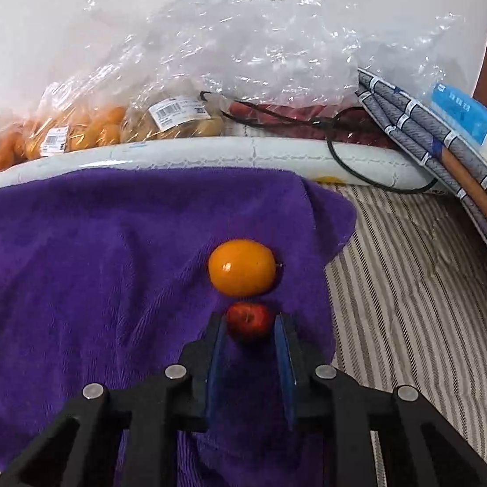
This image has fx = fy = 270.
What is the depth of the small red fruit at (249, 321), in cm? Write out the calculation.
Actual size ≈ 1.8 cm
Edge pixels: (249, 302), (249, 339)
Apparent size = 339 - 302 = 37 px
Depth = focal length · actual size / apparent size = 270 · 1.8 / 37 = 13.1 cm
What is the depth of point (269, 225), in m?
0.165
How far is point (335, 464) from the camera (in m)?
0.044
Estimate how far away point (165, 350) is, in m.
0.131
